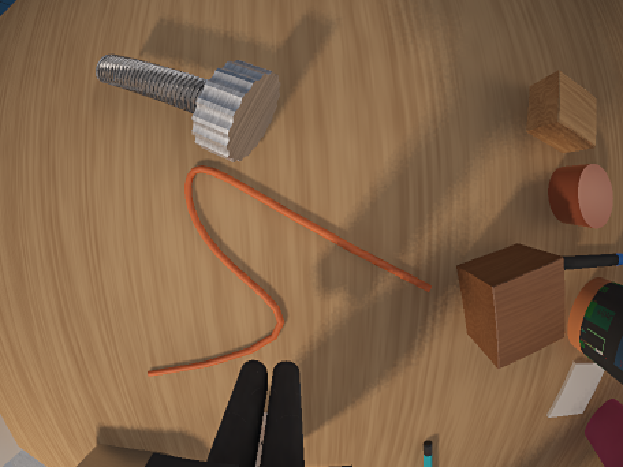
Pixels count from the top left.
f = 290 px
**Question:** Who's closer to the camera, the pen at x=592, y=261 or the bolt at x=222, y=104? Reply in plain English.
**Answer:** I'd say the bolt.

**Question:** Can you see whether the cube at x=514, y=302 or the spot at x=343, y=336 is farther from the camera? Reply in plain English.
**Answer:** The spot at x=343, y=336, I'd say.

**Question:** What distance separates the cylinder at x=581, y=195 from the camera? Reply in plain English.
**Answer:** It's about 12 centimetres away.

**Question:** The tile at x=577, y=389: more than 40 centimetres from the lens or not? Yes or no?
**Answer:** no

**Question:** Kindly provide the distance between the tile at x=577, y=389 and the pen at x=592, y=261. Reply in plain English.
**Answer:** Looks like 11 centimetres.

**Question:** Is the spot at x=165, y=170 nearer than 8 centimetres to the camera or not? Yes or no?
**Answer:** no

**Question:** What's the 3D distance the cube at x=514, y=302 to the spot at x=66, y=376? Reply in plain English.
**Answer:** 36 centimetres or so.

